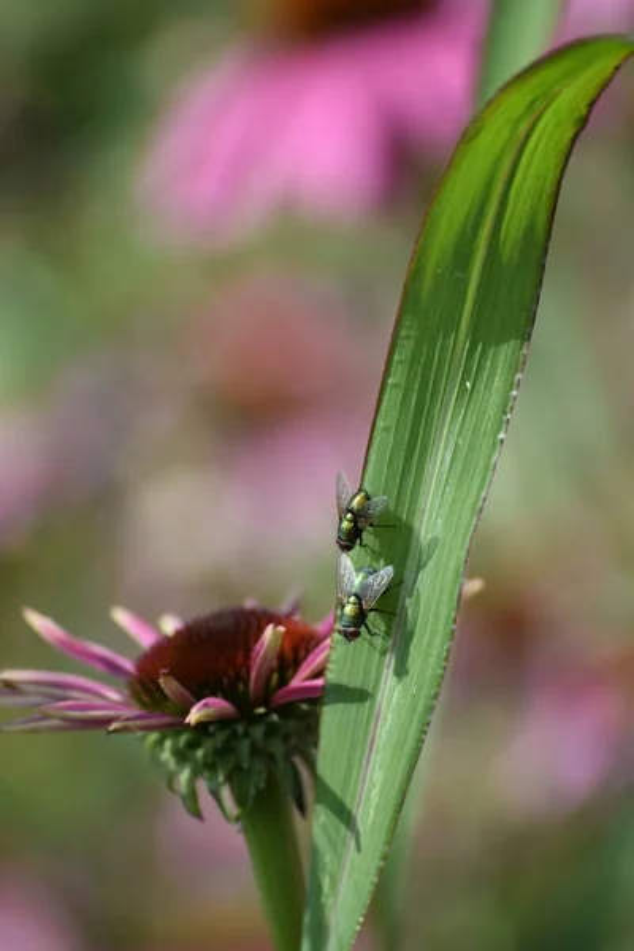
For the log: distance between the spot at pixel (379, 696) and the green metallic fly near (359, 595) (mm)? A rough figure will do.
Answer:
Approximately 11 mm.
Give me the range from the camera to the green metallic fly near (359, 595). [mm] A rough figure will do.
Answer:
Approximately 233 mm.
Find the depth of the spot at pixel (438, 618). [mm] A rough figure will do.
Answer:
Approximately 221 mm.
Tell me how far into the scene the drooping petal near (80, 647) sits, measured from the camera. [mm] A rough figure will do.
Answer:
Approximately 264 mm.
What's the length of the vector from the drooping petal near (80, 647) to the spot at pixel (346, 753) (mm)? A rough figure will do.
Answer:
Approximately 45 mm.
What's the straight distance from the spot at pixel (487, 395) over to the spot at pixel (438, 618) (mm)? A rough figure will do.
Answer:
Approximately 21 mm.
